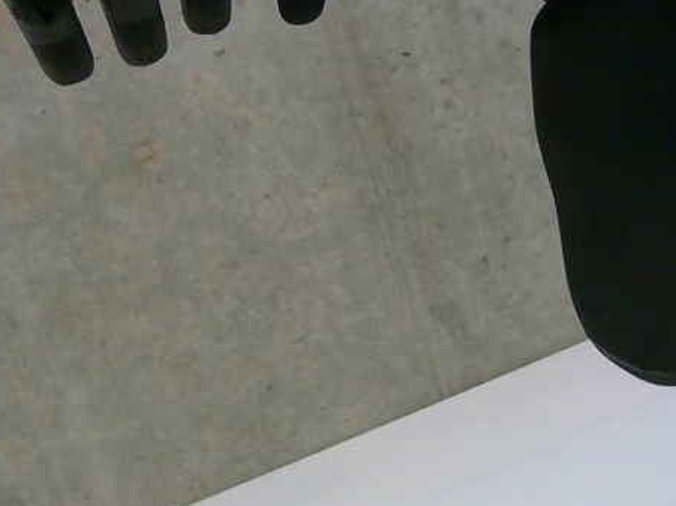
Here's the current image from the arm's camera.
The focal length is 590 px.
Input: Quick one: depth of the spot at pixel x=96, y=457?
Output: 68.0cm.
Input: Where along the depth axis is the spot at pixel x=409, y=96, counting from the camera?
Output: 71.0cm.
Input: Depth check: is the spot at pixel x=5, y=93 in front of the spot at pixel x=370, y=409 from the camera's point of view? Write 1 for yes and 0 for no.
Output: 1
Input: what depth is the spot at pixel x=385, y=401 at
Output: 74.8cm.
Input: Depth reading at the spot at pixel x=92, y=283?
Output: 65.7cm.
